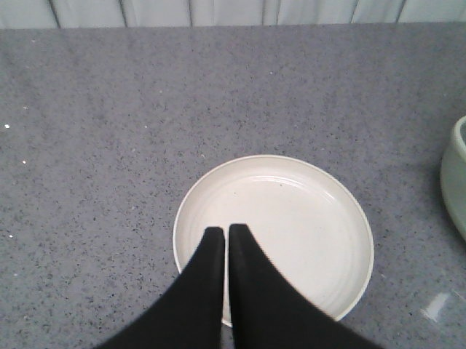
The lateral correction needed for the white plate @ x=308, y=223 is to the right.
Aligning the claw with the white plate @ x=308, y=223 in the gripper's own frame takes 0.094 m right and 0.134 m down.
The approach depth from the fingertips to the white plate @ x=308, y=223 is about 0.233 m.
